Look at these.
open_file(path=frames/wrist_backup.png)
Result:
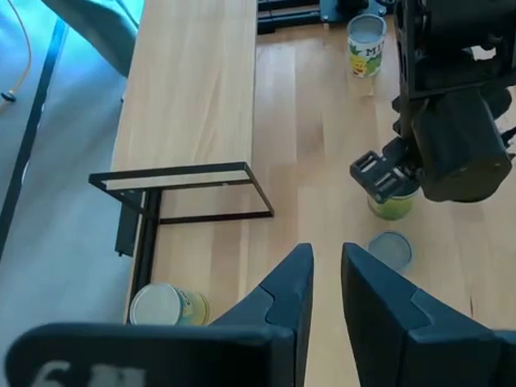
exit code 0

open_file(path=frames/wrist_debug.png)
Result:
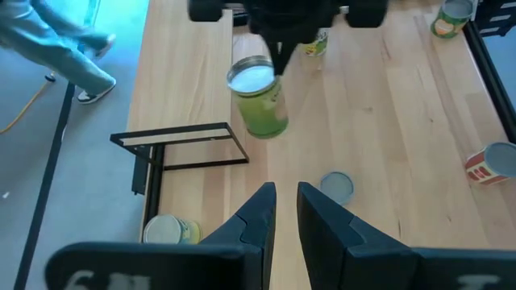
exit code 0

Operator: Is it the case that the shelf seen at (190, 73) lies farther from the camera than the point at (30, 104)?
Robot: No
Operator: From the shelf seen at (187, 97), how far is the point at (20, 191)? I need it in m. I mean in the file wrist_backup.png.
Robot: 1.703
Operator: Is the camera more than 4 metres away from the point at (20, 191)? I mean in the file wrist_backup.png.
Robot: No
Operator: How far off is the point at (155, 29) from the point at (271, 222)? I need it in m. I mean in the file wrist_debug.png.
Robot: 0.604
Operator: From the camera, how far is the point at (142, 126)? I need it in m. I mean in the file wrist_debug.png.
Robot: 0.474
